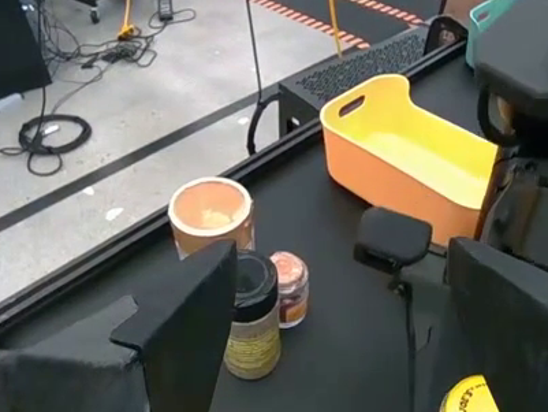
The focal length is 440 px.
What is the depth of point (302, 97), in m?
1.119
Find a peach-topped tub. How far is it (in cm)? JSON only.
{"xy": [213, 214], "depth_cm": 33.1}
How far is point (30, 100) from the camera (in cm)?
206.9
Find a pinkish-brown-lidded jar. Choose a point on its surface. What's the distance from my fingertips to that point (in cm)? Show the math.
Where the fingertips would meet: at (338, 262), depth ≈ 11.0 cm
Pinkish-brown-lidded jar: at (290, 285), depth ≈ 33.1 cm
Ahead = object depth − fingertip depth = 33.1 − 11.0 = 22.1 cm
Right of the fingertips ≈ -1.5 cm
Down from the fingertips ≈ 5.6 cm
Total distance = √(ahead² + right² + down²) = √(22.1² + (-1.5)² + 5.6²) = 22.8 cm
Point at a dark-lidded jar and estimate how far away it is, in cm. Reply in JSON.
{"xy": [254, 318], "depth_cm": 27.3}
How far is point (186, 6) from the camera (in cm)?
295.0
